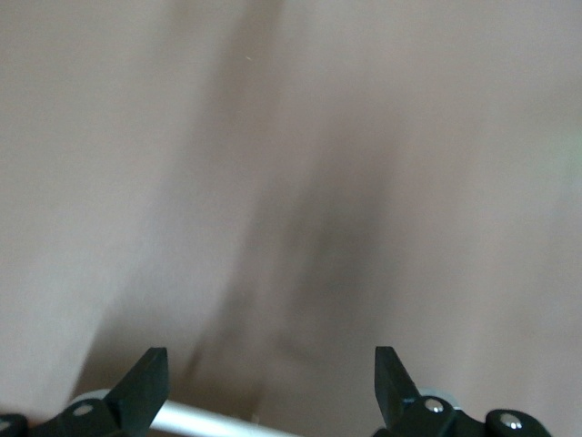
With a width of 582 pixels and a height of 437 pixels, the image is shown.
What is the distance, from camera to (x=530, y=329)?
17.10 inches

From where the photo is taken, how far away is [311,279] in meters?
0.382

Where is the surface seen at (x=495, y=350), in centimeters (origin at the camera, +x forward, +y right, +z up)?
(42.0, 24.2, -15.4)

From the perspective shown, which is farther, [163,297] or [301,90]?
[301,90]

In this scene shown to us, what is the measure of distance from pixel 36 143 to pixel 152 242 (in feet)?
0.474

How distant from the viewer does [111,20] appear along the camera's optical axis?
1.196 ft

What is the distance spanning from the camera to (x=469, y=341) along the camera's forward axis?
1.359 ft

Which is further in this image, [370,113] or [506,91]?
[506,91]

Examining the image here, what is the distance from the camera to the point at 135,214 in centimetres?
35.0

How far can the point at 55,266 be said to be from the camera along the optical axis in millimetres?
329

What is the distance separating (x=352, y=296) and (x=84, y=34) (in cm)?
39.3

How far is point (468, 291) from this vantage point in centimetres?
42.1

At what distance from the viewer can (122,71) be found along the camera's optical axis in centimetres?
36.2

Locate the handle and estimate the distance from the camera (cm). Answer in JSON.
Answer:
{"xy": [209, 421], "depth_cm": 33.8}

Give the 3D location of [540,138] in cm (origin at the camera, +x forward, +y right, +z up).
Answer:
(46.9, 33.1, 11.2)

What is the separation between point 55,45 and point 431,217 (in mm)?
444

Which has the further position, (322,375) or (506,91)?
(506,91)

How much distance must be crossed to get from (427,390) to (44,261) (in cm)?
41.9
